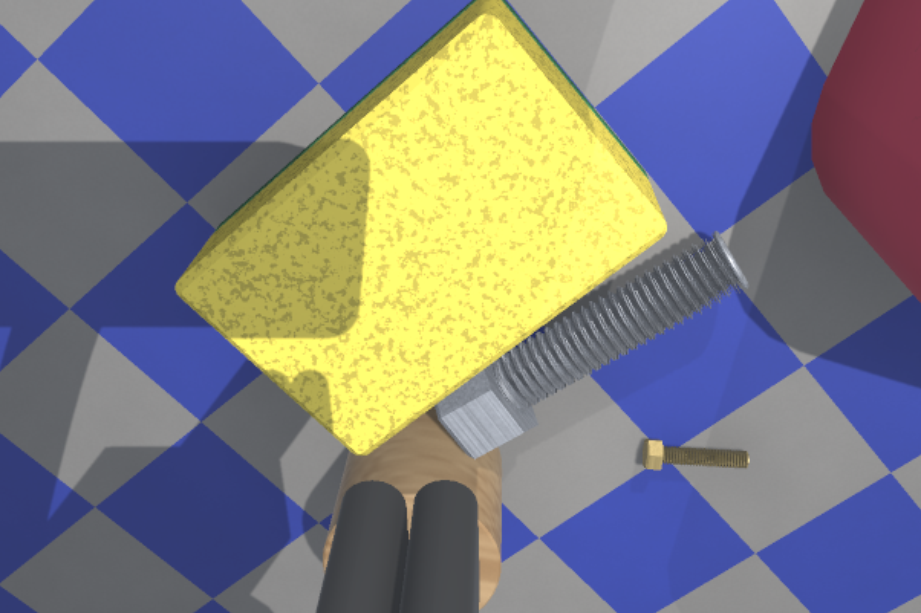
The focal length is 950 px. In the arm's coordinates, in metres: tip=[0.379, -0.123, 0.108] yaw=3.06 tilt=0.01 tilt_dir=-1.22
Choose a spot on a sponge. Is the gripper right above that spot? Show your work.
Sponge: at (426, 230)
Going straight down, the gripper lands at: (458, 204)
Error right in the image ≈ -0.007 m
Error up in the image ≈ -0.006 m
Image right, in the arm's axes = (cos(yaw), sin(yaw)) = (cos(3.06), sin(3.06)) = (-0.997, 0.082)
Image up, in the arm's axes = (-sin(yaw), cos(yaw)) = (-0.082, -0.997)
Move = error right · image right + error up · image up = -0.007 · (-0.997, 0.082) + (-0.006) · (-0.082, -0.997) = (0.007, 0.005) m
Goal = tip + move = (0.379, -0.123) + (0.007, 0.005) = (0.386, -0.118) m
Length of the move = √(0.007² + 0.005²) = 0.009 m
Lined up (within 0.02 m)? 0.009 < 0.02, so yes
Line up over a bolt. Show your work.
Bolt: at (583, 346)
Going straight down, the gripper lands at: (458, 204)
Error right in the image ≈ 0.028 m
Error up in the image ≈ -0.043 m
Image right, in the arm's axes = (cos(yaw), sin(yaw)) = (cos(3.06), sin(3.06)) = (-0.997, 0.082)
Image up, in the arm's axes = (-sin(yaw), cos(yaw)) = (-0.082, -0.997)
Move = error right · image right + error up · image up = 0.028 · (-0.997, 0.082) + (-0.043) · (-0.082, -0.997) = (-0.024, 0.045) m
Goal = tip + move = (0.379, -0.123) + (-0.024, 0.045) = (0.355, -0.078) m
Length of the move = √((-0.024)² + 0.045²) = 0.051 m
Lined up before the move (within 0.02 m)? 0.051 ≥ 0.02, so no
